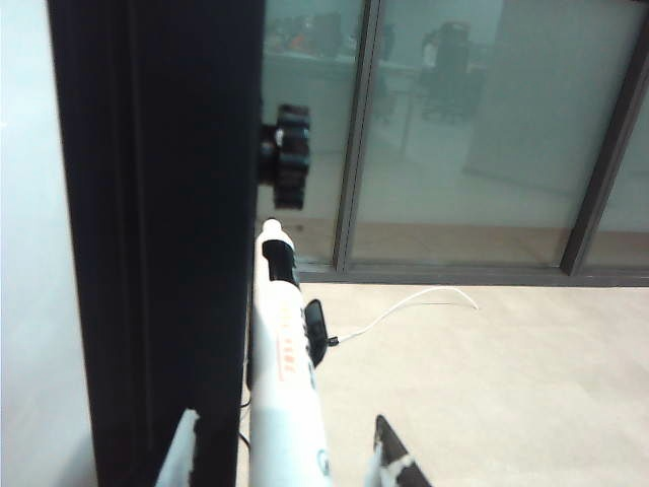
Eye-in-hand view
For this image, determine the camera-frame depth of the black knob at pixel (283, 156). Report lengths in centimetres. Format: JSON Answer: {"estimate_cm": 9.2}
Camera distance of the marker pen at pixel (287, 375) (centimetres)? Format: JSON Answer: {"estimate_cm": 9.9}
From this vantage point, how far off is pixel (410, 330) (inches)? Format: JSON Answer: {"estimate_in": 66.3}
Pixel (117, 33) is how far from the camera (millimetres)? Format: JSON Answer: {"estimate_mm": 75}
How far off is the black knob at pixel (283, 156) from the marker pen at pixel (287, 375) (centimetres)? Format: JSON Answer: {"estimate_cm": 4.6}
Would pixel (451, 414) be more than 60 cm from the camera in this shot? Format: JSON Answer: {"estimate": true}
